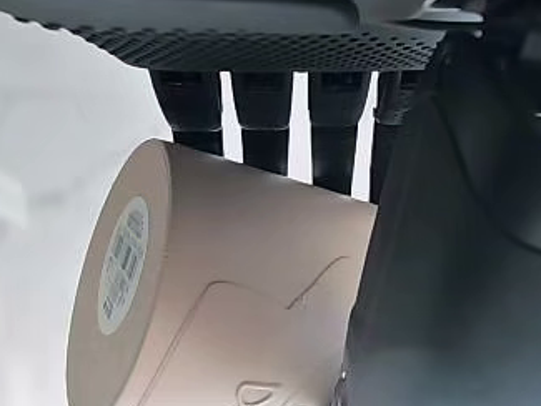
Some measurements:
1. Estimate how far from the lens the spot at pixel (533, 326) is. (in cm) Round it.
6 cm
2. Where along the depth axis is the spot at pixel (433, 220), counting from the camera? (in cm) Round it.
6 cm
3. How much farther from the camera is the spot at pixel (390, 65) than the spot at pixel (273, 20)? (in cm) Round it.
3 cm
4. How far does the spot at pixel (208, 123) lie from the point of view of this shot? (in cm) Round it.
15 cm
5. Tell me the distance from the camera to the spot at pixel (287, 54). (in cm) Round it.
9 cm
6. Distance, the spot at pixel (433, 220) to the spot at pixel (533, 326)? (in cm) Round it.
2 cm
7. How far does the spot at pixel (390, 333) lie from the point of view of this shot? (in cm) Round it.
8 cm
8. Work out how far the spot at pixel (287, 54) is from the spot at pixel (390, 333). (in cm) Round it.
5 cm
